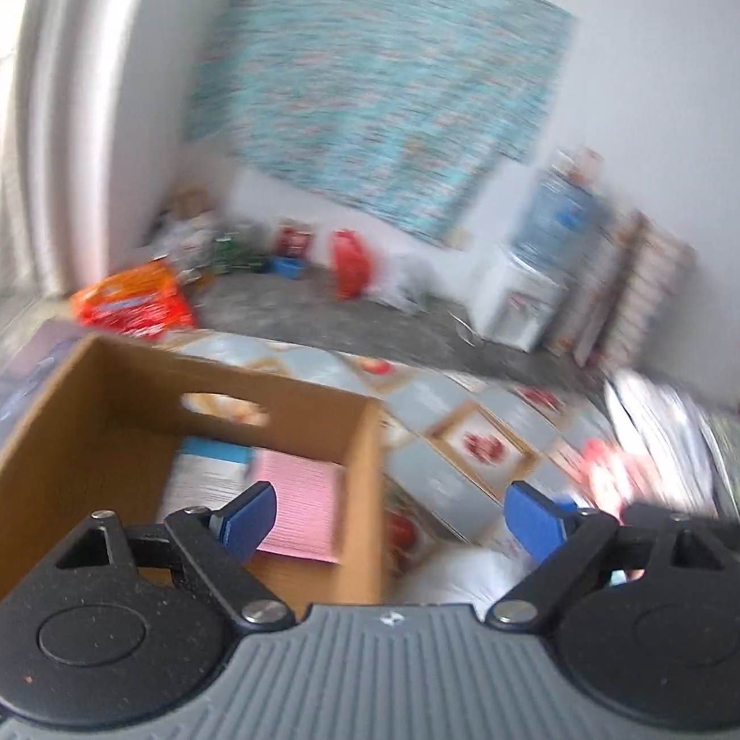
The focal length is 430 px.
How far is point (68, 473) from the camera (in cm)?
31.1
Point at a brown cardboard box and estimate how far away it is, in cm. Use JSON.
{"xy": [97, 443], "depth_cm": 35.7}
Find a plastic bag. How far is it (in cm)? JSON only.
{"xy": [353, 268], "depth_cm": 171.0}
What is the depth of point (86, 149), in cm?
98.2
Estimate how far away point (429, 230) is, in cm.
174.3
